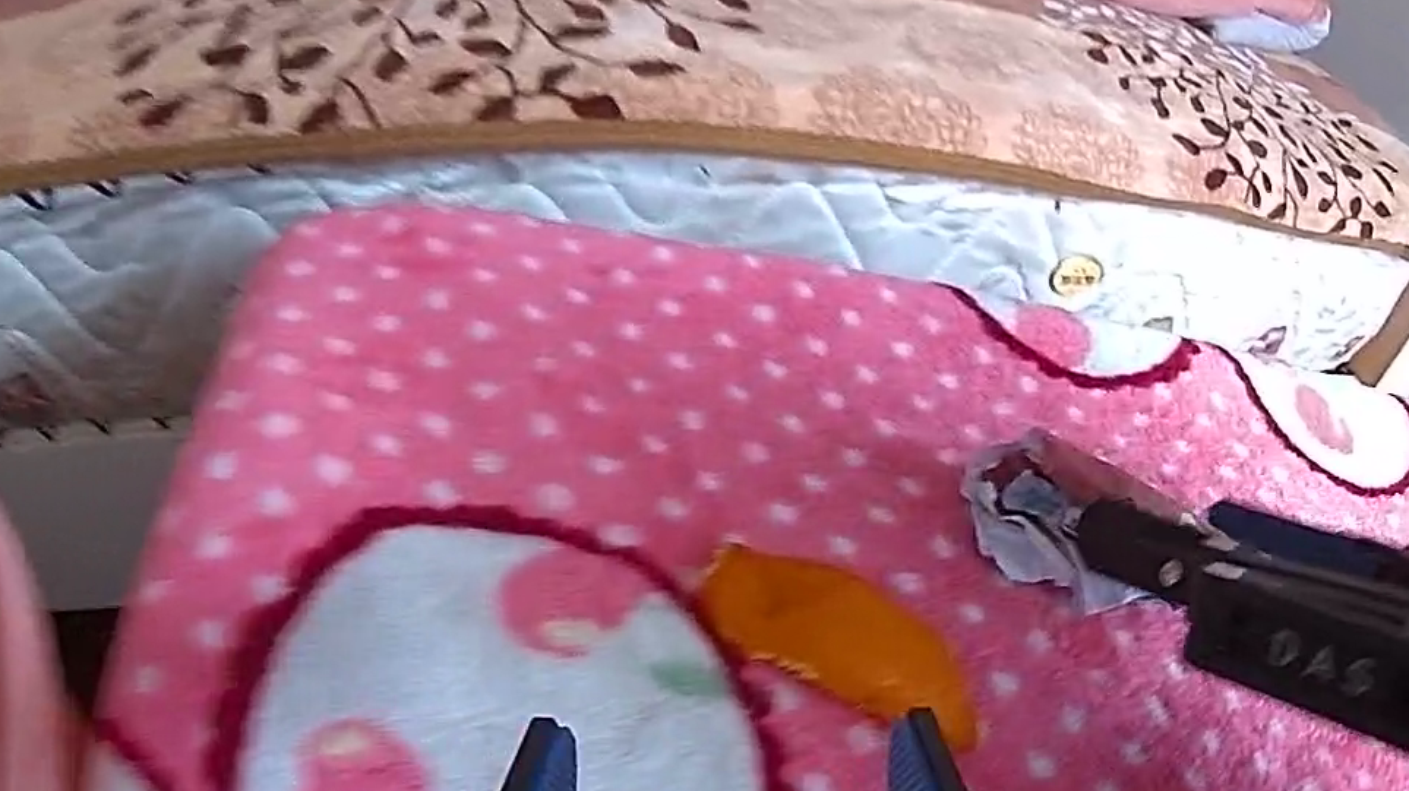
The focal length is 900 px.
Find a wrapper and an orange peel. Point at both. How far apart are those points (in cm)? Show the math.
Wrapper: pixel (1022, 516), depth ≈ 23.0 cm
Orange peel: pixel (846, 641), depth ≈ 20.3 cm
Gap in the image plane ≈ 5.8 cm
Depth gap = 23.0 - 20.3 = 2.7 cm
Straight-line distance = sqrt(gap in the image plane^2 + depth gap^2) = sqrt(5.8^2 + 2.7^2) = 6.4 cm
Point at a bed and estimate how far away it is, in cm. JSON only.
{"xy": [583, 56], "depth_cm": 39.7}
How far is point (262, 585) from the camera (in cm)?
17.5
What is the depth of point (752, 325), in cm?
26.7
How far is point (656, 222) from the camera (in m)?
0.461
